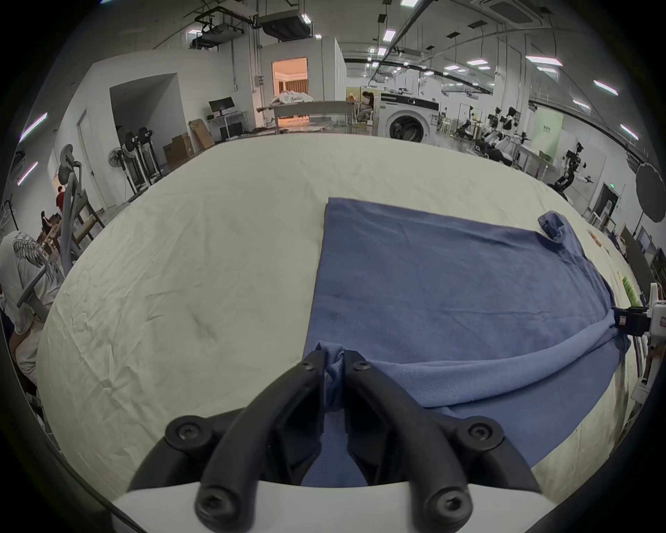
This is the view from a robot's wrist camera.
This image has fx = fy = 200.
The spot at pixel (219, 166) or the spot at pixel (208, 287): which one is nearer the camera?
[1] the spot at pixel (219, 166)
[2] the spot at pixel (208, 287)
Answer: 2
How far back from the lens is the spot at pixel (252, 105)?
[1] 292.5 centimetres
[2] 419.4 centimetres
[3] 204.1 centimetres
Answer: 2
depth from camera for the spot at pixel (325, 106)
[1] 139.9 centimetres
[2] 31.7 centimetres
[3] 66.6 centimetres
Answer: 1
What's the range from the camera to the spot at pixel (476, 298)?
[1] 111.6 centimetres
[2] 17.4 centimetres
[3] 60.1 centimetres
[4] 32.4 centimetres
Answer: 2
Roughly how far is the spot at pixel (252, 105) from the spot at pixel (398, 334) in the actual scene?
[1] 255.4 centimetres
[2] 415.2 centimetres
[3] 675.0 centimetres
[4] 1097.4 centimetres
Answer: 3
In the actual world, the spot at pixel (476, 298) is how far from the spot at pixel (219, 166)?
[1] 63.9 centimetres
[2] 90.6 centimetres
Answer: 1
